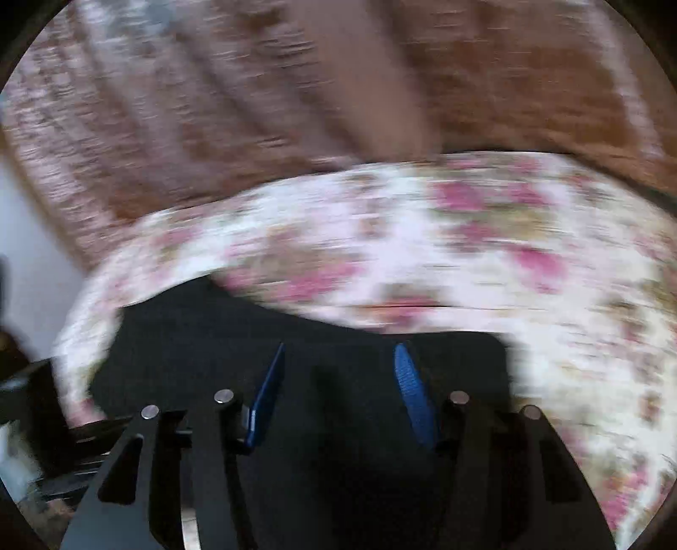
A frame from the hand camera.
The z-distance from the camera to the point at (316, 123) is 0.370 m.
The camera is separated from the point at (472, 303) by 0.202 m.
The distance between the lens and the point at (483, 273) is 0.216 m.
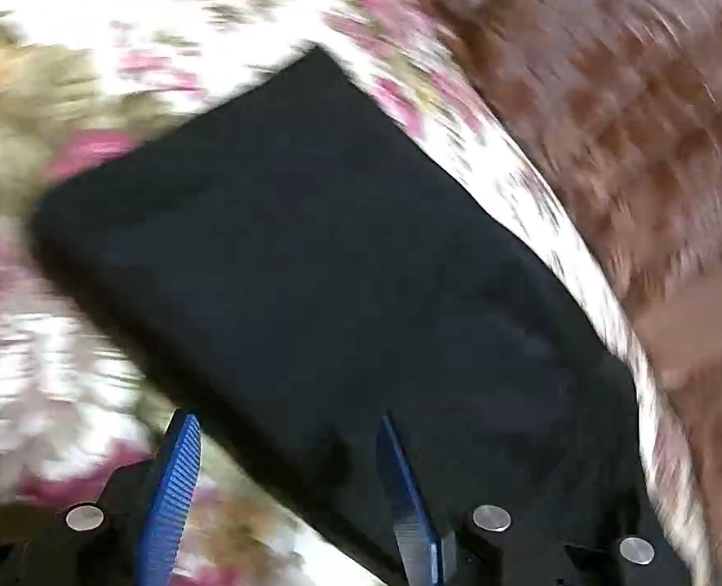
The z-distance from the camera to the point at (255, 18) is 0.267 m.
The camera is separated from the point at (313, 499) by 0.152 m.
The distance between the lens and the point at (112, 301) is 0.132 m.
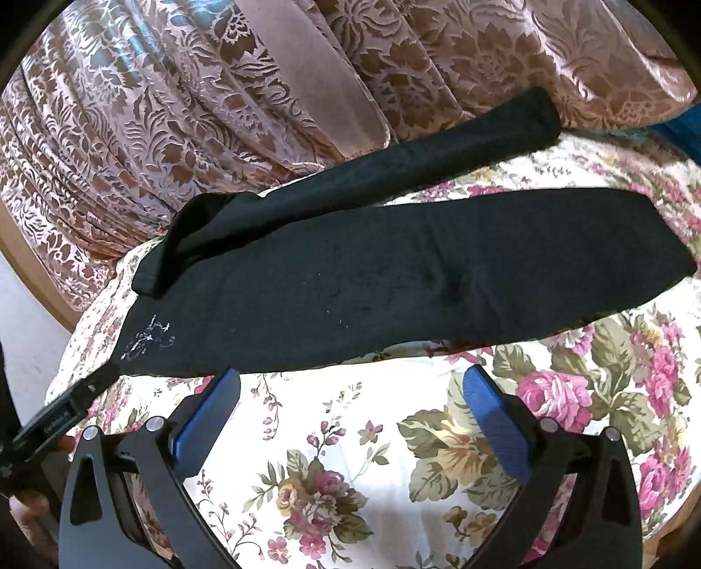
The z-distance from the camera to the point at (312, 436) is 0.154 m.
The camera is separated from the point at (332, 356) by 0.187 m.
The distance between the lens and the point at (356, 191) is 0.321 m.
